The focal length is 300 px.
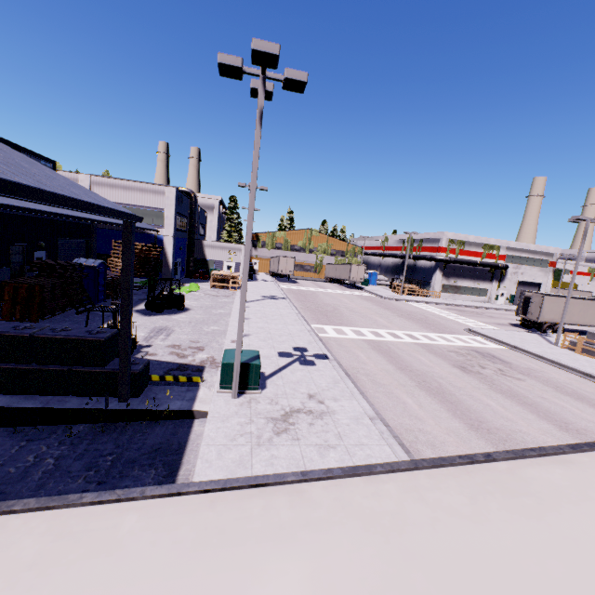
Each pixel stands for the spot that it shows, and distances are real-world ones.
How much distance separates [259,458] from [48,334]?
725 cm

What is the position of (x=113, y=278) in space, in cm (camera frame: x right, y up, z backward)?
(-1324, 137, -2145)

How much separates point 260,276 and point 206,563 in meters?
50.3

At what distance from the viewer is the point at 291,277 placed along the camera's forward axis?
209ft

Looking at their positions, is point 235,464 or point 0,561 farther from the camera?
point 235,464

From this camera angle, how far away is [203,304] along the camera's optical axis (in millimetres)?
24172

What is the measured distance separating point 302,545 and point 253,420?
7970 millimetres

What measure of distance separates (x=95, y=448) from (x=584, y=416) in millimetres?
17504

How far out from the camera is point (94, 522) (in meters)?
1.31

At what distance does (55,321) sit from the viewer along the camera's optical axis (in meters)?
15.8

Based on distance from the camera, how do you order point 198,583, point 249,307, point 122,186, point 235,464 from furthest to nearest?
point 122,186 > point 249,307 > point 235,464 > point 198,583

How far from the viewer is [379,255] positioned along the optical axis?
68.6 metres

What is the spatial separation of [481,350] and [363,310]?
472 inches

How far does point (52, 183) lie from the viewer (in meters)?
5.73

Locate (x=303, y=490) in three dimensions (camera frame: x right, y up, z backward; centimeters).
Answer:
(3, -98, -151)

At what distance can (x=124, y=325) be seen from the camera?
8.84 m

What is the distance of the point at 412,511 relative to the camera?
1.40 metres

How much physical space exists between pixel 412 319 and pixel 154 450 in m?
26.2

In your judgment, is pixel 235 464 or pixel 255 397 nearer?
pixel 235 464

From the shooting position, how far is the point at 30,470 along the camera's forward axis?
22.8 ft

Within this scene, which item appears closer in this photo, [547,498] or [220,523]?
[220,523]

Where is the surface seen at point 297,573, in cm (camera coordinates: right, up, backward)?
(0, -104, -113)

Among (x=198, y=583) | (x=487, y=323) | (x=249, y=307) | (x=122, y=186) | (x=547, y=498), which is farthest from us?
(x=487, y=323)
